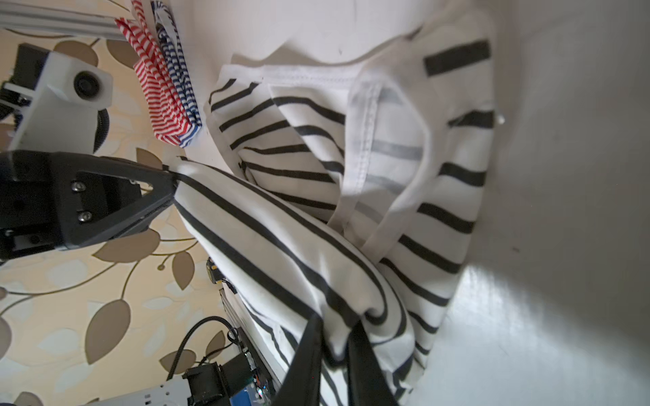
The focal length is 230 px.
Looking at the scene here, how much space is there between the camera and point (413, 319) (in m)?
0.107

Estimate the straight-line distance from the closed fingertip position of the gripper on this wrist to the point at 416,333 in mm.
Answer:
45

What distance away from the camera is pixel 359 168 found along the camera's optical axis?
9.7cm

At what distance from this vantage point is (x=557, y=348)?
75mm

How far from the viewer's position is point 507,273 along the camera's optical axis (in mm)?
81

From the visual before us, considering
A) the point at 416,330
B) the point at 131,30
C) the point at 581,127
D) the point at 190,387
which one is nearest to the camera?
the point at 581,127

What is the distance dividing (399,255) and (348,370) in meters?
0.047

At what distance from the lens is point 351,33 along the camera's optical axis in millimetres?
102

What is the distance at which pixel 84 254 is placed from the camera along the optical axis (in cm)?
56.9

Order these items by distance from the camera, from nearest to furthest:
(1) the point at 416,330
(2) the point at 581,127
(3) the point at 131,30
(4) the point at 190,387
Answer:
1. (2) the point at 581,127
2. (1) the point at 416,330
3. (3) the point at 131,30
4. (4) the point at 190,387

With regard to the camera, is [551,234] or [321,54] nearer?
[551,234]

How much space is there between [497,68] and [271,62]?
5.59 inches

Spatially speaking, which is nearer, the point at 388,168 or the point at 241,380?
the point at 388,168

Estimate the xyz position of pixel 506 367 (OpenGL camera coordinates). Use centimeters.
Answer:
(6.8, -6.3, -8.9)

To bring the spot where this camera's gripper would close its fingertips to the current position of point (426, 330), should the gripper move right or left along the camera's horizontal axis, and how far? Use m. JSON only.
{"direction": "right", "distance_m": 0.044}

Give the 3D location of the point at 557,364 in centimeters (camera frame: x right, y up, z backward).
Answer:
(7.5, -5.3, -7.6)

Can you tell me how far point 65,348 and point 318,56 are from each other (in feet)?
2.912

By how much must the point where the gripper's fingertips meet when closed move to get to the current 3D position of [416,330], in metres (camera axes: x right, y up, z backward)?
(0.041, -0.009, -0.014)

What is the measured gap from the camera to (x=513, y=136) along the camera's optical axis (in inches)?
2.67

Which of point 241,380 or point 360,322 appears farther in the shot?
point 241,380

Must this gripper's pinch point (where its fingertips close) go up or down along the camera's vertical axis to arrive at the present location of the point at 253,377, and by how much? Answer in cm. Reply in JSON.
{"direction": "down", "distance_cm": 31.3}

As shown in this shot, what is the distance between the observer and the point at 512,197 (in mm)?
73

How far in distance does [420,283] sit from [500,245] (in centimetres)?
3.4

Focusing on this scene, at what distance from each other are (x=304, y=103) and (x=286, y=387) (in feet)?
0.376

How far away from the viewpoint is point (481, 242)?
85 millimetres

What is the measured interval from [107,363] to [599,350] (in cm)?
94.8

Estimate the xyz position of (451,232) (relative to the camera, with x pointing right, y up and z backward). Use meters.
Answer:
(0.044, -0.012, -0.084)
